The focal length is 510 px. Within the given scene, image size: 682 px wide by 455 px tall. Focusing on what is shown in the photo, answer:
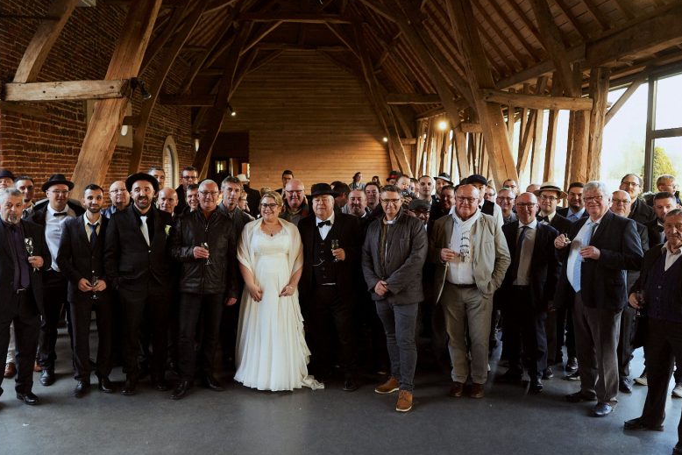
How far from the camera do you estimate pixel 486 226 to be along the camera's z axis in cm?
410

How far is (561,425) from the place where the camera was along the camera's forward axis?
3.79 m

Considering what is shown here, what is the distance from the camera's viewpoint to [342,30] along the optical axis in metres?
14.1

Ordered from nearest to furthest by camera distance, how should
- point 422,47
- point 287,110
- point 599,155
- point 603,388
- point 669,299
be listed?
point 669,299 → point 603,388 → point 599,155 → point 422,47 → point 287,110

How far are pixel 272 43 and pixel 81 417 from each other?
533 inches

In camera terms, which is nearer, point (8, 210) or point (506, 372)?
point (8, 210)

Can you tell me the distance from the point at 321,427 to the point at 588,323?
85.9 inches

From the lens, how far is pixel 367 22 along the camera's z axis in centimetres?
1379

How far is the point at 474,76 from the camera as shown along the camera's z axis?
6859 millimetres

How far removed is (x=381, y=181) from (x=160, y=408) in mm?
13686

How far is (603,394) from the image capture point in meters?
3.96

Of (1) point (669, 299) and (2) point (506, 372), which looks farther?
(2) point (506, 372)

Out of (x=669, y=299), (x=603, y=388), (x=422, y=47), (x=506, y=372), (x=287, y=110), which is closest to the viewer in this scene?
(x=669, y=299)

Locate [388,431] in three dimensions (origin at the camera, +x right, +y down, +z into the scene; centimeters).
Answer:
(34, 145, 365)

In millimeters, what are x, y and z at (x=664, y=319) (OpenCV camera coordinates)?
(2098, 596, 3399)

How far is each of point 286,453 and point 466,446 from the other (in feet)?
3.95

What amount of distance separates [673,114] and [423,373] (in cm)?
498

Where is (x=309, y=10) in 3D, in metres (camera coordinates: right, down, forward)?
(-0.77, -5.31, 12.27)

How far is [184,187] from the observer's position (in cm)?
593

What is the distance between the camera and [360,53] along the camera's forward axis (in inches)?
536

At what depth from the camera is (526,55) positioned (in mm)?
8970

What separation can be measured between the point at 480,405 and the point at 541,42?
6.40 metres

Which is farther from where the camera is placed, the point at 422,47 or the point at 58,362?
the point at 422,47
